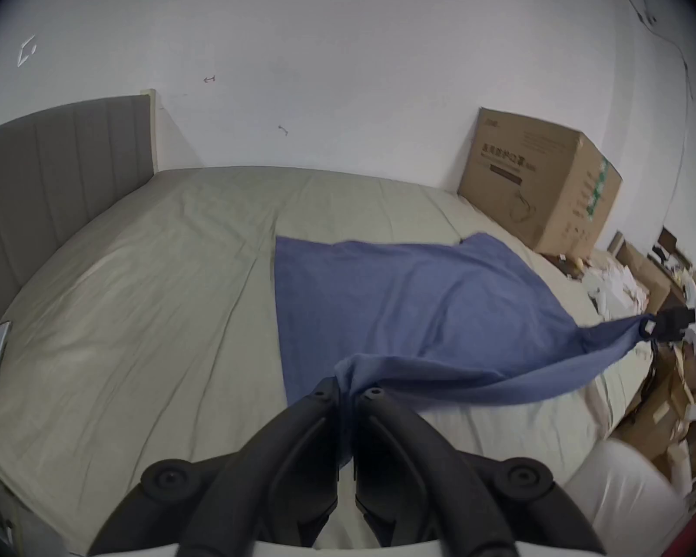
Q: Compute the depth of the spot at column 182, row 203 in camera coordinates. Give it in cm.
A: 56.5
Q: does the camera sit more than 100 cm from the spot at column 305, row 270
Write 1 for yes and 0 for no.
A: 0
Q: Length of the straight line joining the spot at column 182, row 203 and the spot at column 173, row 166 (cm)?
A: 52.2
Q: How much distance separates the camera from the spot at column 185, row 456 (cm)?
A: 15.6
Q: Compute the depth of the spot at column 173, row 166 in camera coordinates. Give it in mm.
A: 851
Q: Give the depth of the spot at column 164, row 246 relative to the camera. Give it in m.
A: 0.400
